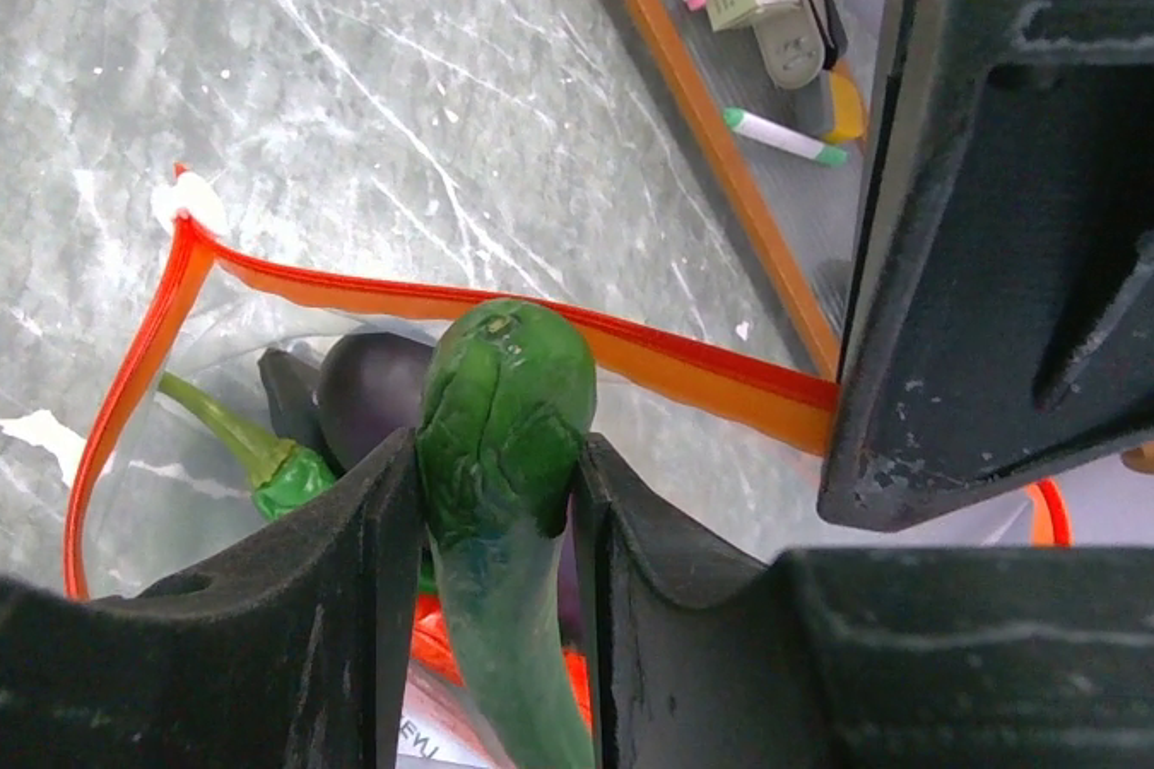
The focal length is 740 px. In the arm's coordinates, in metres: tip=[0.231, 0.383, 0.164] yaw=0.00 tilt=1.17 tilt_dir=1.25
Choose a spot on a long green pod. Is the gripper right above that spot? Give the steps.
Long green pod: at (508, 445)
Spot straight below the gripper: (314, 465)
Error right in the picture ~ -0.015 m, ignoring height (the point only appears right of the landing spot because of the viewpoint)
Error up in the picture ~ -0.002 m
Picture right, in the arm's axes = (cos(yaw), sin(yaw)) = (cos(0.00), sin(0.00)) = (1.000, 0.000)
Picture up, in the arm's axes = (-sin(yaw), cos(yaw)) = (0.000, 1.000)
Move = error right * picture right + error up * picture up = -0.015 * (1.000, 0.000) + (-0.002) * (0.000, 1.000) = (-0.015, -0.002) m
Target = tip + move = (0.231, 0.383) + (-0.015, -0.002) = (0.216, 0.381) m
Length of the move = sqrt((-0.015)**2 + (-0.002)**2) = 0.015 m
Lined up (within 0.02 m)? 0.015 < 0.02, so yes
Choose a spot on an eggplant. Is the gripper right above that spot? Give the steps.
Eggplant: at (373, 385)
Spot straight below the gripper: (314, 465)
Error right in the picture ~ 0.006 m
Error up in the picture ~ 0.022 m
Picture right, in the arm's axes = (cos(yaw), sin(yaw)) = (cos(0.00), sin(0.00)) = (1.000, 0.000)
Picture up, in the arm's axes = (-sin(yaw), cos(yaw)) = (0.000, 1.000)
Move = error right * picture right + error up * picture up = 0.006 * (1.000, 0.000) + 0.022 * (0.000, 1.000) = (0.006, 0.022) m
Target = tip + move = (0.231, 0.383) + (0.006, 0.022) = (0.237, 0.405) m
Length of the move = sqrt(0.006**2 + 0.022**2) = 0.023 m
Lined up (within 0.02 m)? 0.023 >= 0.02, so no
